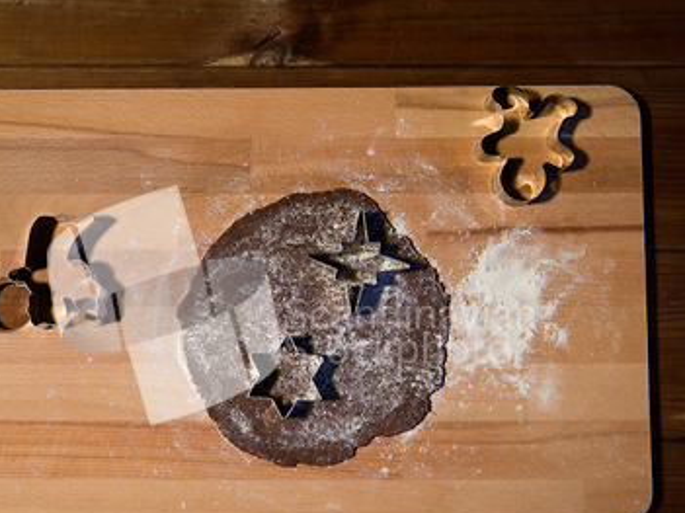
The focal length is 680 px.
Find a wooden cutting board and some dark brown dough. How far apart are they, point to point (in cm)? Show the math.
Wooden cutting board: at (248, 157), depth ≈ 43.6 cm
Dark brown dough: at (322, 324), depth ≈ 43.3 cm
Difference across the image ≈ 11.8 cm
Depth difference = 43.6 - 43.3 = 0.3 cm
Total distance = √(difference across the image² + depth difference²) = √(11.8² + 0.3²) = 11.8 cm
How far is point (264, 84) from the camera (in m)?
0.444
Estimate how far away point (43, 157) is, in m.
0.436
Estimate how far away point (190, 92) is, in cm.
43.7
